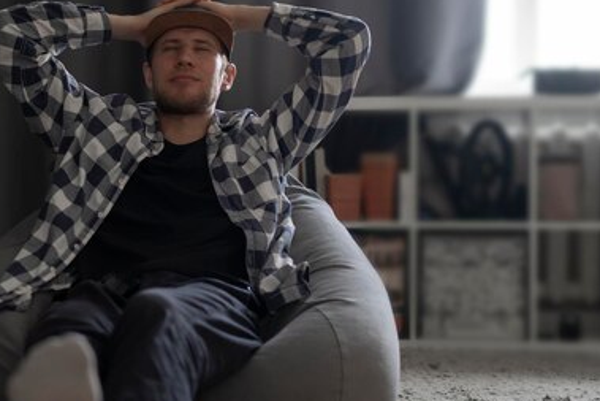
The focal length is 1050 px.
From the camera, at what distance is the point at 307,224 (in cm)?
241

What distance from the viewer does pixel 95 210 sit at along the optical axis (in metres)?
2.06

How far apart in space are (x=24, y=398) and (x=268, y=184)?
104cm

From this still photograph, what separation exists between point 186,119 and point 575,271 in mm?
2128

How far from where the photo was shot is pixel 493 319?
3587 millimetres

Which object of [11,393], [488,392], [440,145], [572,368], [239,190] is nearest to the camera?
[11,393]

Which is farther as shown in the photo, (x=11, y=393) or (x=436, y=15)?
(x=436, y=15)

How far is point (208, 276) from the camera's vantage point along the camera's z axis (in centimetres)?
198

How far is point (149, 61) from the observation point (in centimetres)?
222

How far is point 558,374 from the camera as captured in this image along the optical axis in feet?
9.76

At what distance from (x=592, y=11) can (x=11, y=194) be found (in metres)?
2.23

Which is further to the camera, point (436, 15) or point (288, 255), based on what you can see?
point (436, 15)

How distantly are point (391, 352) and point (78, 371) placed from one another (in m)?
0.91

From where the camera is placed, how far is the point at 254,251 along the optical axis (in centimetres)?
205

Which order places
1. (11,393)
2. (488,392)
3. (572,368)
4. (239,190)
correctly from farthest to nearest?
(572,368)
(488,392)
(239,190)
(11,393)

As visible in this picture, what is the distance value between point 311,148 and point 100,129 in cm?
45

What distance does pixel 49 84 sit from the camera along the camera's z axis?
2.17 m

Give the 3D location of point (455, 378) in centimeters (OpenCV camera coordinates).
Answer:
(42, 48, 287)

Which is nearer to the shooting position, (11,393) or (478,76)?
(11,393)

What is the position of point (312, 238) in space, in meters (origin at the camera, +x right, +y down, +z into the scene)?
(0.03, 0.08, 2.33)

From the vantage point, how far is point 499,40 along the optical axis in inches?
156

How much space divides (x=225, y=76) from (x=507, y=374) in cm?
124

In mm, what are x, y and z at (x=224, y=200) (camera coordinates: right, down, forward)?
(-151, 0, 2085)
